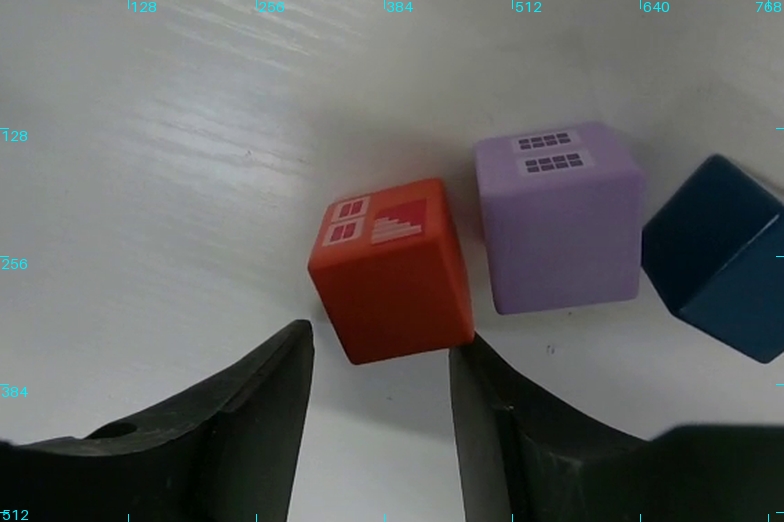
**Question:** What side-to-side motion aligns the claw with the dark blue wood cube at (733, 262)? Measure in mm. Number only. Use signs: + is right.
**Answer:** 73

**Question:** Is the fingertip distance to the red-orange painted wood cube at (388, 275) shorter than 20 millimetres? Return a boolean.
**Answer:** False

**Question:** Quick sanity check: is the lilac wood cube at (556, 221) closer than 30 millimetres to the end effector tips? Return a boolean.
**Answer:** False

